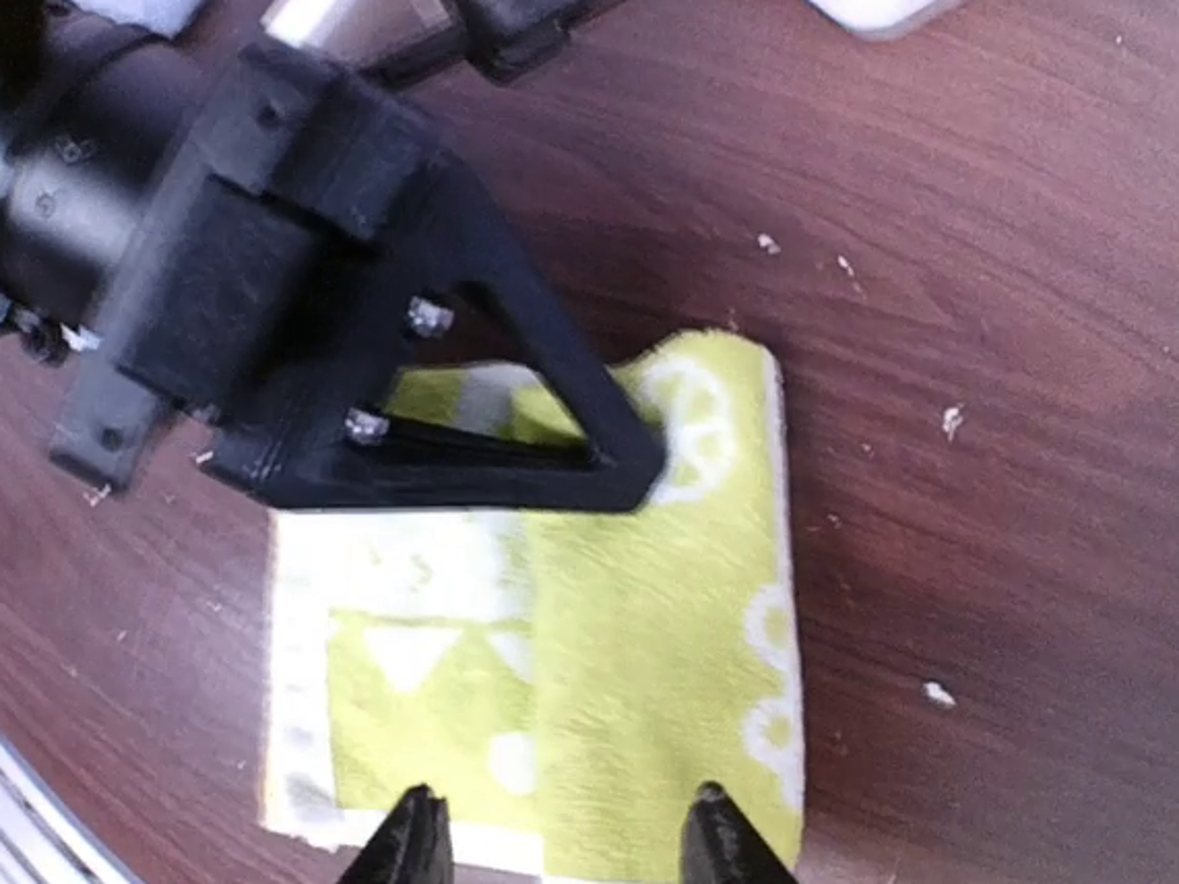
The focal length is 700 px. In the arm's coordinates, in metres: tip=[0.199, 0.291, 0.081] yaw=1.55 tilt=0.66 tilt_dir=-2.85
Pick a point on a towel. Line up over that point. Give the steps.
Towel: at (564, 672)
Where the gripper would land: (608, 758)
Offset right in the image ~ -0.010 m
Offset up in the image ~ 0.017 m
Image right, in the arm's axes = (cos(yaw), sin(yaw)) = (cos(1.55), sin(1.55)) = (0.021, 1.000)
Image up, in the arm's axes = (-sin(yaw), cos(yaw)) = (-1.000, 0.021)
Move = offset right * image right + offset up * image up = -0.010 * (0.021, 1.000) + 0.017 * (-1.000, 0.021) = (-0.017, -0.010) m
New position = tip + move = (0.199, 0.291) + (-0.017, -0.010) = (0.182, 0.281) m
Length of the move = sqrt((-0.017)**2 + (-0.010)**2) = 0.01972 m
Already lined up (within 0.02 m)? 0.01972 < 0.02, so yes
